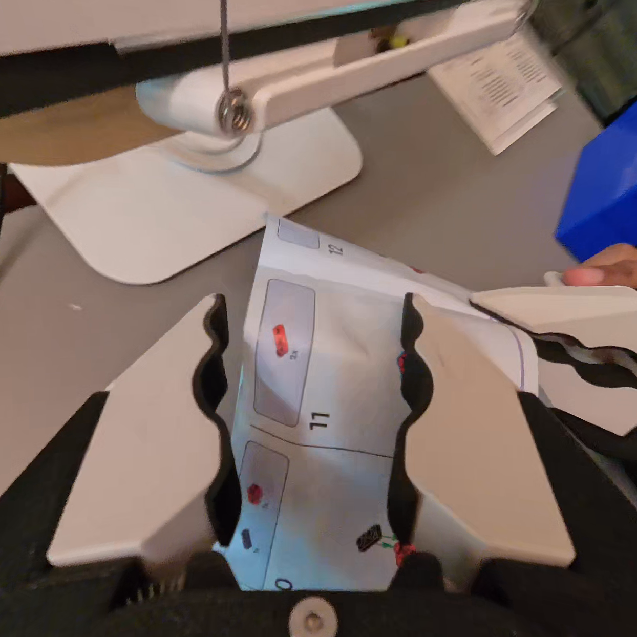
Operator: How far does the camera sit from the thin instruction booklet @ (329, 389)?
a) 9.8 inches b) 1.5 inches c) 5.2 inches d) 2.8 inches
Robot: c
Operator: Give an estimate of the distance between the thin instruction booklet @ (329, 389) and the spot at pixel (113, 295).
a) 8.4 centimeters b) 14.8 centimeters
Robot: b
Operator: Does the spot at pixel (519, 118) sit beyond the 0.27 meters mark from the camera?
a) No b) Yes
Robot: b
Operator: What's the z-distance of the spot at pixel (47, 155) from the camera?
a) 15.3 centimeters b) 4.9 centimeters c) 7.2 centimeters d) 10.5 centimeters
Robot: d
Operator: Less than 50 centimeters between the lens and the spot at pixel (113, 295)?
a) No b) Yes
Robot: b
